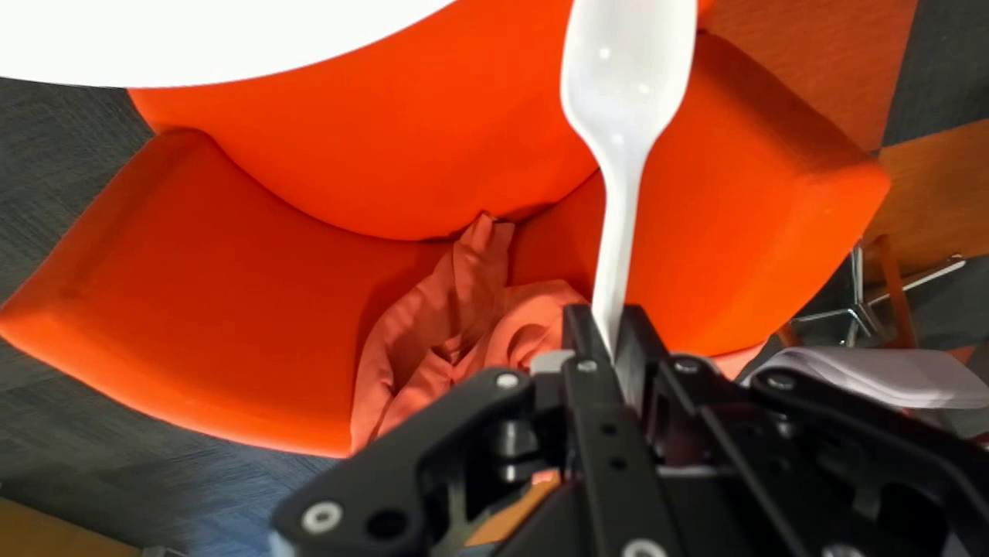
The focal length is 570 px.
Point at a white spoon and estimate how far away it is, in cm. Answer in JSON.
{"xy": [628, 78], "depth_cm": 17.9}
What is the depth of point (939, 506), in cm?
9.5
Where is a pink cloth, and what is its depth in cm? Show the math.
Location: (463, 325)
Edge pixels: (351, 445), (516, 285)
Size in the image = √((516 - 351)² + (445 - 285)²) = 230 px
Actual size ≈ 35.0 cm
Depth = focal length · actual size / size in the image = 570 · 35.0 / 230 = 86.7 cm
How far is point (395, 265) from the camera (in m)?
0.991
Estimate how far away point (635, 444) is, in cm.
9.4
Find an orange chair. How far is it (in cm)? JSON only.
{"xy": [231, 301], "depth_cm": 76.3}
